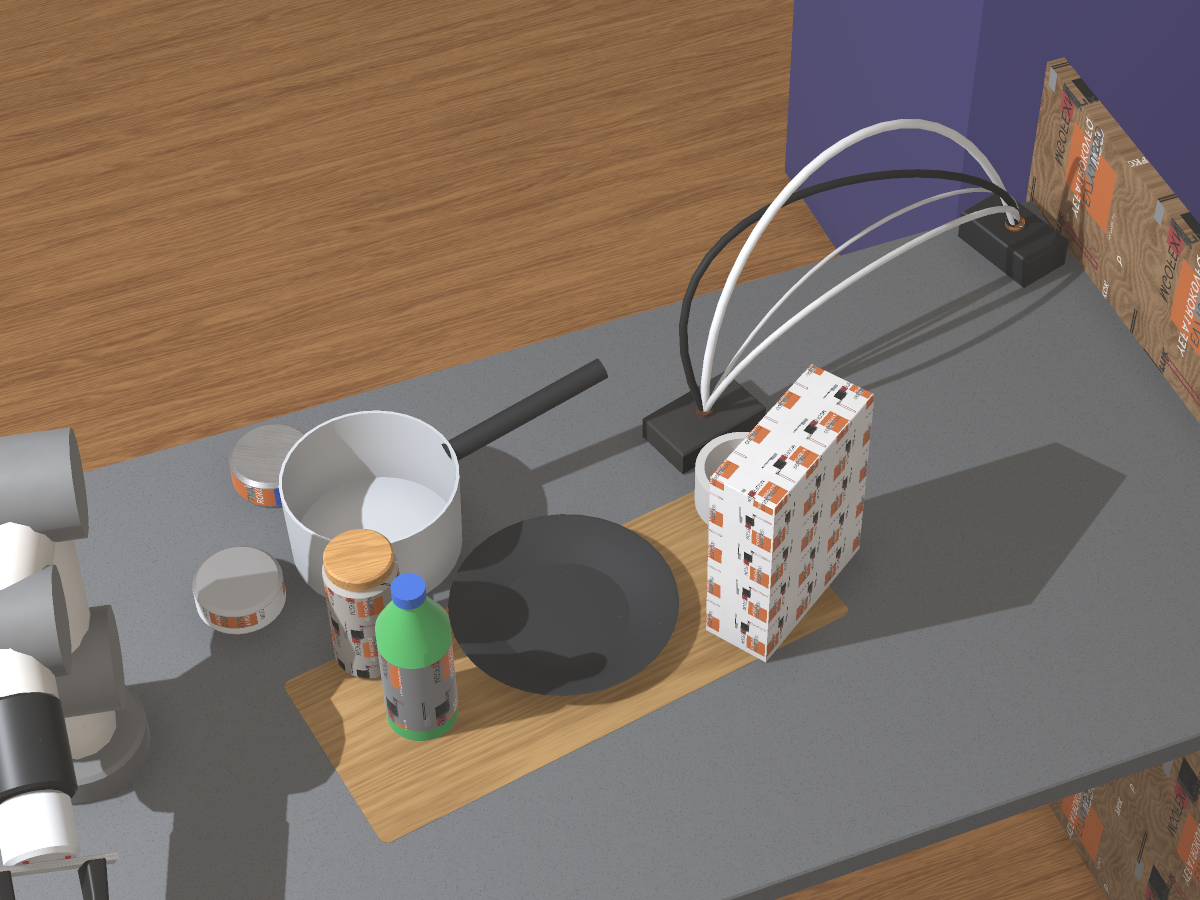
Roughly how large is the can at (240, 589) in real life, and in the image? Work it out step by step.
True span: about 8.3 cm
Edges: (195, 598), (283, 581)
Span in pixels = sqrt((283 - 195)^2 + (598 - 581)^2) = 90 px
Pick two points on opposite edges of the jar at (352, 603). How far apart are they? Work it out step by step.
True span: about 5.5 cm
Edges: (327, 603), (388, 603)
Span in pixels = 388 - 327 = 61 px
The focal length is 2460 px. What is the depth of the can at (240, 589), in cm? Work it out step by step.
Distance from the camera = focal length * true span / span in pixels = 2460 * 8.3 / 90 = 226.9 cm
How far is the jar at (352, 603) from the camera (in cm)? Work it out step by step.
Distance from the camera = focal length * true span / span in pixels = 2460 * 5.5 / 61 = 221.8 cm
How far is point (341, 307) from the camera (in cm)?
378.2
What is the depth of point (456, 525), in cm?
233.2
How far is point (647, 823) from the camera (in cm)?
216.5
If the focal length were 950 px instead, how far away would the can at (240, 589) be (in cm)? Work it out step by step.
Distance from the camera = focal length * true span / span in pixels = 950 * 8.3 / 90 = 87.6 cm
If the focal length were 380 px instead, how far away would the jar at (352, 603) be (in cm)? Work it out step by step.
Distance from the camera = focal length * true span / span in pixels = 380 * 5.5 / 61 = 34.3 cm
